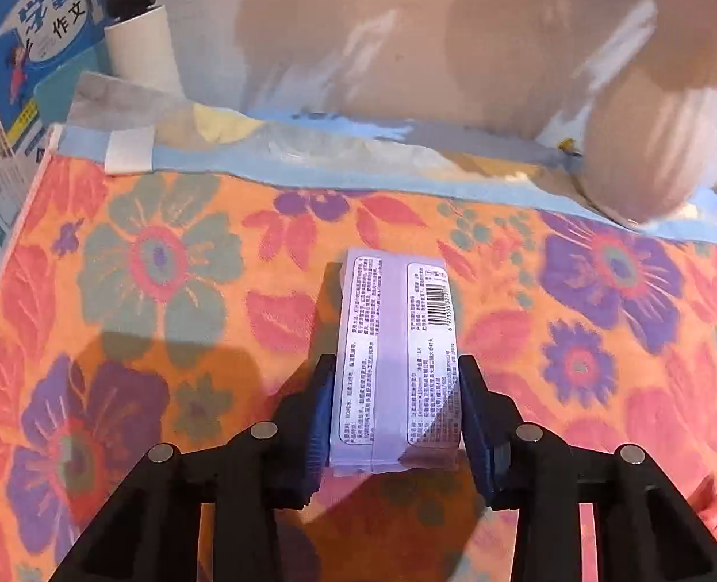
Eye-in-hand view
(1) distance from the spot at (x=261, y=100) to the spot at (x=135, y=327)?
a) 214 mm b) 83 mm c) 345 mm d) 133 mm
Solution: a)
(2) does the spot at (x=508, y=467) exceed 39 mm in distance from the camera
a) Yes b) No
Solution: a)
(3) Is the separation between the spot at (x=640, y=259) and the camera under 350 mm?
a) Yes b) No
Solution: a)
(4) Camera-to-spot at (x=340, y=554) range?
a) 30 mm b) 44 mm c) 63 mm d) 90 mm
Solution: d)
